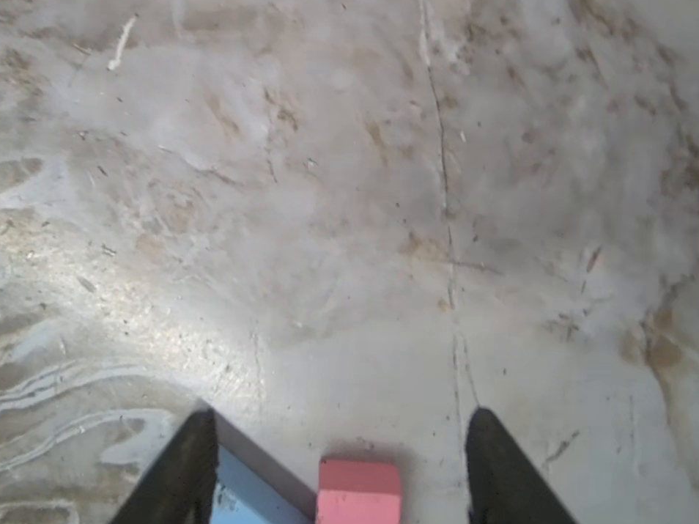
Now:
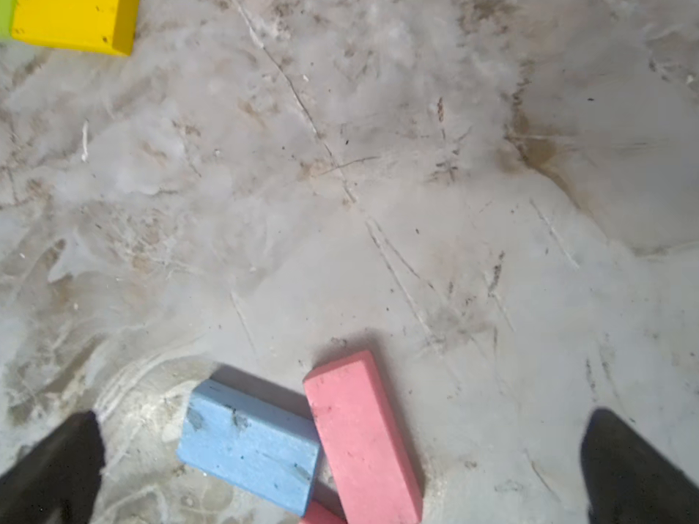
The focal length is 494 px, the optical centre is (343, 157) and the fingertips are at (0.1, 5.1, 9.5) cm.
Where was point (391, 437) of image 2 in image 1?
out of view
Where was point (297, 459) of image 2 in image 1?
out of view
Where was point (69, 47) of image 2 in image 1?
out of view
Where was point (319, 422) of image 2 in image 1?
out of view
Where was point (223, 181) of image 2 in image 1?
[304, 203]
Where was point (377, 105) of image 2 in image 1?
[530, 216]
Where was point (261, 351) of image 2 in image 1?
[269, 416]
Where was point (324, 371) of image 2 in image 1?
[348, 487]
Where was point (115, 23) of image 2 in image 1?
out of view
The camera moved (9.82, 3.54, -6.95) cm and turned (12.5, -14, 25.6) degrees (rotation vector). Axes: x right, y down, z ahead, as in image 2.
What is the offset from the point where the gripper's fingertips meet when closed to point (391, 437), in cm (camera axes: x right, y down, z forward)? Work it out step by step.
Same point in image 1: out of view, so can't triangulate
Depth: about 19.1 cm
Right of the camera: about 1.9 cm
Down from the camera: about 10.1 cm
Offset = (right, down, depth) - fingertips = (1.9, 10.1, 19.1) - (0.1, 5.1, 9.5) = (1.8, 5.0, 9.6) cm
Is that point where the fingertips would close? no
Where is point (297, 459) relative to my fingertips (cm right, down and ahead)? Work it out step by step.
Same point in image 1: out of view, so can't triangulate
Depth: about 19.9 cm
Right of the camera: about -1.8 cm
Down from the camera: about 11.4 cm
Offset = (right, down, depth) - fingertips = (-1.8, 11.4, 19.9) - (0.1, 5.1, 9.5) = (-1.9, 6.3, 10.4) cm
Is that point where the fingertips would close? no
